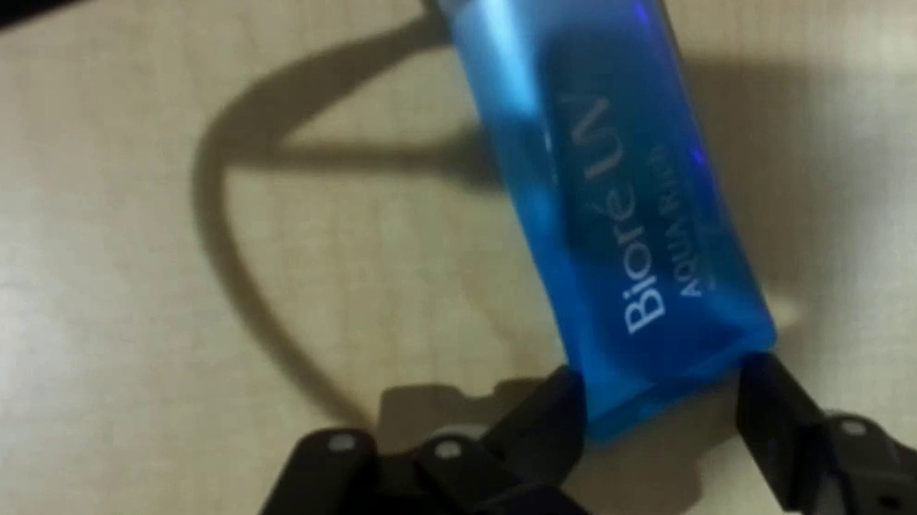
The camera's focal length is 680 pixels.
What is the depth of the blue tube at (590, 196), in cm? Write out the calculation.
Actual size ~ 4.1 cm
Endpoints: (520, 221), (706, 157)
Size in pixels = sqrt((706 - 520)**2 + (221 - 157)**2) = 197 px
Distance = focal length * actual size / size in pixels = 680 * 4.1 / 197 = 14.2 cm
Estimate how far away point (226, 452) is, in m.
0.14
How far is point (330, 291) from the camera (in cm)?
14.6
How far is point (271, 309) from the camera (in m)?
0.14
